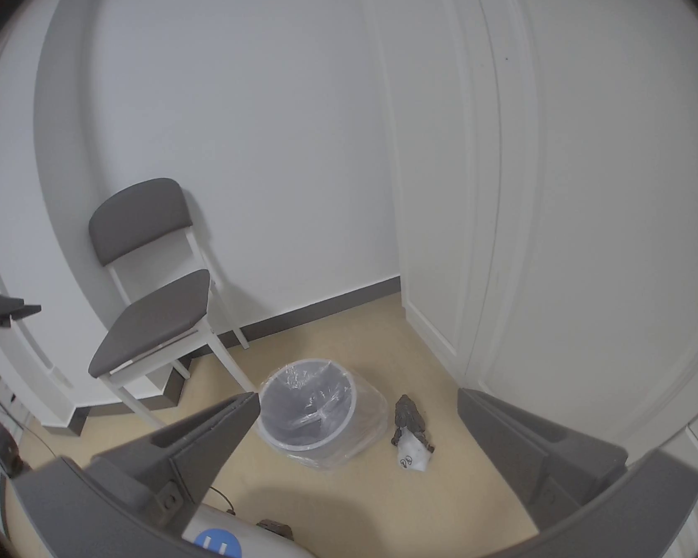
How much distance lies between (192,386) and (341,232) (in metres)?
0.950

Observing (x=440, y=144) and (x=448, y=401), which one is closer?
(x=440, y=144)

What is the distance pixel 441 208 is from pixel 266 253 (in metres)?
0.662

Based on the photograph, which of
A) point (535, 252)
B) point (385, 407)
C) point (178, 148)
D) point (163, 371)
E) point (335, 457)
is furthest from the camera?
point (163, 371)

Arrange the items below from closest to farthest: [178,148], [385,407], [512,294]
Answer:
[512,294]
[385,407]
[178,148]

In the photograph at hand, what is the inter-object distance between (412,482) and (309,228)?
2.921 ft

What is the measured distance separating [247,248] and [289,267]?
0.189 meters

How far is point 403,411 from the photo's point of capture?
0.470m

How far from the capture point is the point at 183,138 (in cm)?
55.0

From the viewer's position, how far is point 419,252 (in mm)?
602

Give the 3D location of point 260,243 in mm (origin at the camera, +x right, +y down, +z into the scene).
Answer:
(-346, -140, 803)

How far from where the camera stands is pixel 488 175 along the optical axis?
0.948 feet

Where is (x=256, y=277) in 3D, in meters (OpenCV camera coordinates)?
(-0.386, -0.006, 0.862)

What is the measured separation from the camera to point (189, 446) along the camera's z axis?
0.042 metres

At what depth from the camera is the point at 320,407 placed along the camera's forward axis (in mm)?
499

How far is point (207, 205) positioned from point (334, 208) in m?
0.482

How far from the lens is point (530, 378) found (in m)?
0.298

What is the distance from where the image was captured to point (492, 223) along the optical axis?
0.317 meters

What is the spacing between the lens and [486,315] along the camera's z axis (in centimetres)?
39.0

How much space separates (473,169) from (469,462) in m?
0.674

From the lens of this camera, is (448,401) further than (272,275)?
No

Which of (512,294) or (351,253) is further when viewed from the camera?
(351,253)

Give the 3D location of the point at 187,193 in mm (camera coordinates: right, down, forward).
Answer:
(-580, -309, 637)
